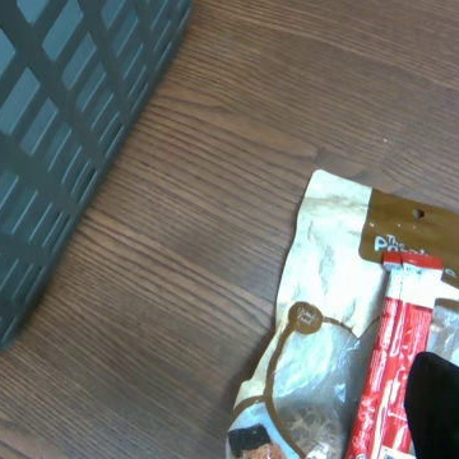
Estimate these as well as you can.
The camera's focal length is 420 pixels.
Exercise: find the lateral displacement from the fingertips to the beige snack bag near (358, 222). Answer: Right: 128 mm.
How deep is the beige snack bag relative to the fingertips, in the gripper's pointing direction? Answer: Approx. 196 mm.
